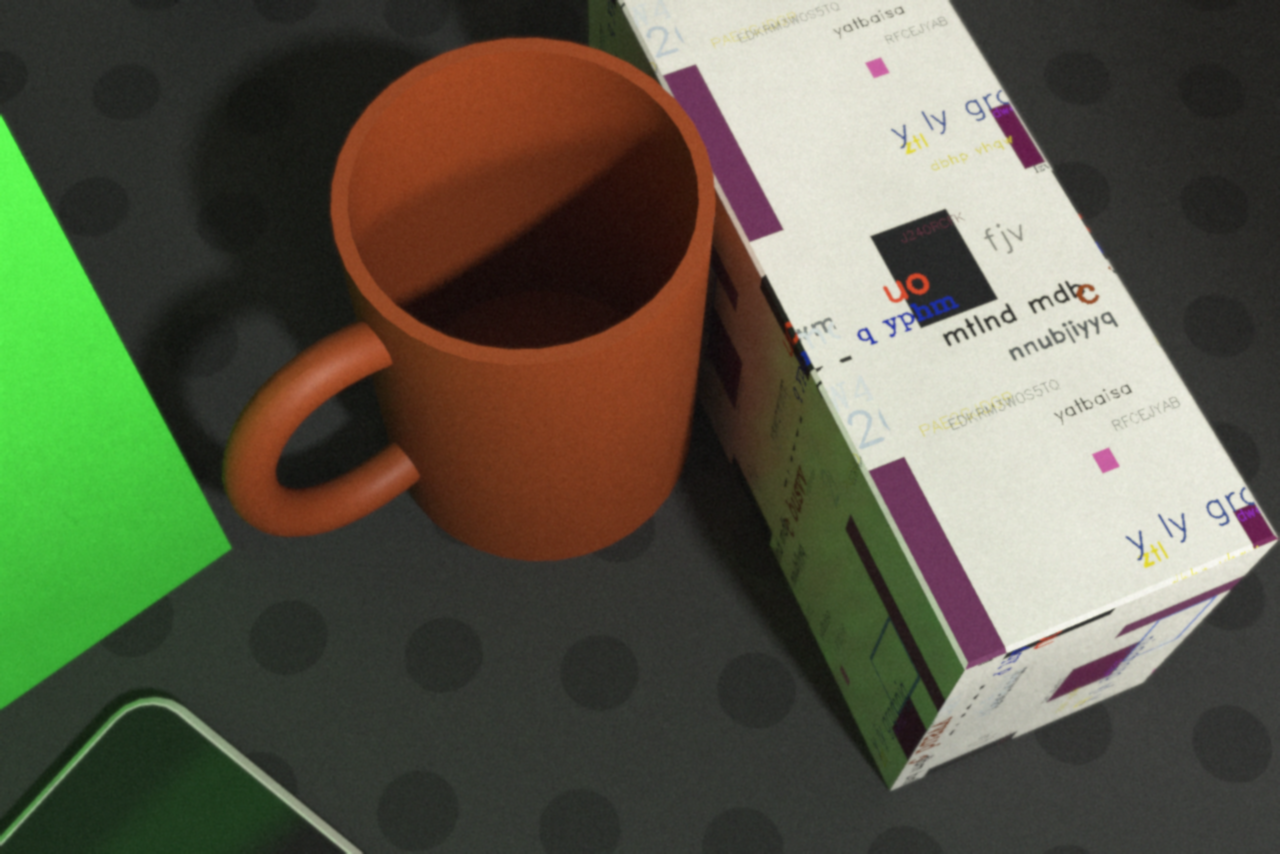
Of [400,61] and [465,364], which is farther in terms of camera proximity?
[400,61]

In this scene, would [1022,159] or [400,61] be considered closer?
[1022,159]

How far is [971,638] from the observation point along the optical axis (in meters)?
0.29

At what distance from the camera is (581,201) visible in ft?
1.24

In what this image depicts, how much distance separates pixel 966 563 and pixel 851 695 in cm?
8.0

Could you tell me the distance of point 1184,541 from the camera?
0.991ft

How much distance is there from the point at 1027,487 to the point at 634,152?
0.10m

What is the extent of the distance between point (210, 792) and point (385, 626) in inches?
2.00

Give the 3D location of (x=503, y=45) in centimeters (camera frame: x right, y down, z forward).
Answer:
(-2.6, -7.2, 33.2)

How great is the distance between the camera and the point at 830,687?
1.246ft

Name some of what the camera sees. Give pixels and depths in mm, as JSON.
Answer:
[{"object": "mug", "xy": [506, 254], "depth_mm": 398}]

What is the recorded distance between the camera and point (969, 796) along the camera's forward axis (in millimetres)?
370

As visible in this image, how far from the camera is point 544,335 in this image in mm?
410

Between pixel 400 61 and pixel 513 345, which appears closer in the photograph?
pixel 513 345

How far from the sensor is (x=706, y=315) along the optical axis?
1.224 feet

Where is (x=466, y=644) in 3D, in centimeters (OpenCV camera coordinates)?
(-3.8, 4.7, 38.2)

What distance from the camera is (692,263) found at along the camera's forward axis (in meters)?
0.31

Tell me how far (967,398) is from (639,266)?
0.10m
